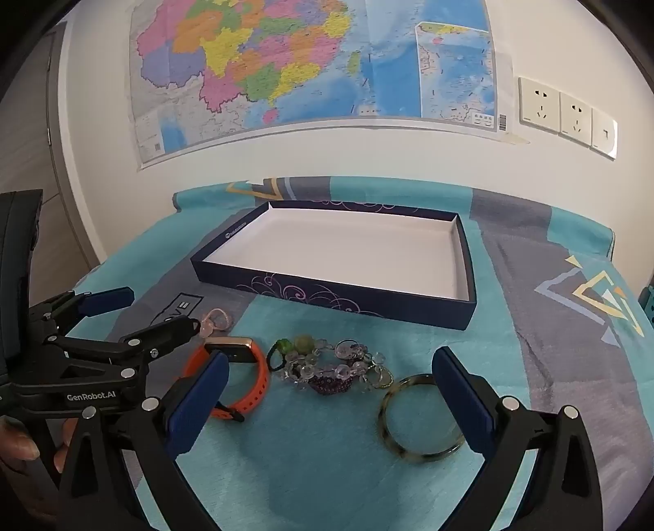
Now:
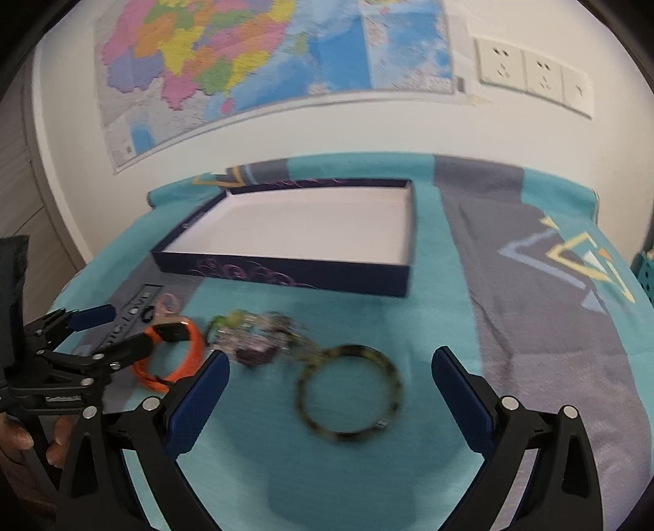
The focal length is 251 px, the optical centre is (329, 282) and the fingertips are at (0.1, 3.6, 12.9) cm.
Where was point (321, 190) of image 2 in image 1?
[368, 215]
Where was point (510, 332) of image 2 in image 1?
[549, 363]
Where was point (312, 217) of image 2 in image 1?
[363, 242]
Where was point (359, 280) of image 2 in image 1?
[428, 312]
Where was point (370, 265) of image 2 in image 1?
[434, 299]
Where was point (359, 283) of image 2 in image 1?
[426, 315]
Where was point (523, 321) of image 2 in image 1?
[558, 354]
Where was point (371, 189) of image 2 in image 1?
[417, 219]
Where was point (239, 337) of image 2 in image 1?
[314, 364]
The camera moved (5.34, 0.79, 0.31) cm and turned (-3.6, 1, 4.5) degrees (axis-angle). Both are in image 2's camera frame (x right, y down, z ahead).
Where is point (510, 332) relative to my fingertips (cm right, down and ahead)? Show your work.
Same point in image 1: (549, 363)
Lens distortion: too large to triangulate
Depth by eye ~ 14.2 cm
Right of the camera ~ 12.9 cm
Down from the camera ~ 3.6 cm
From the fingertips = (right, down, depth) - fingertips = (12.9, 3.6, 14.2) - (0.1, 3.6, 12.9) = (12.8, 0.0, 1.3) cm
Would the fingertips close on that exact spot? no
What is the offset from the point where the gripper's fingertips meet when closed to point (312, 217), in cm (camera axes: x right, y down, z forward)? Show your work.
Same point in image 1: (363, 242)
Lens distortion: small
Corrected for the turn = (363, 242) rotated by (3.6, -1, -4.5) degrees = (355, 223)
Shift in x = 355 - 312 = 43 px
Pixels from centre = 355 - 329 = 26 px
Depth = (focal length * move right - pixels from centre * move ahead) / shift = (251 * 5.34 - 26 * 0.31) / 43 = (1340.34 - 8.06) / 43 = 1332.28 / 43 = 31.0 cm
Right of the camera ~ -2.0 cm
Down from the camera ~ -8.2 cm
From the fingertips = (right, down, depth) - fingertips = (-2.0, -8.2, 31.0) - (0.1, 3.6, 12.9) = (-2.1, -11.8, 18.1) cm
Would the fingertips close on that exact spot? no
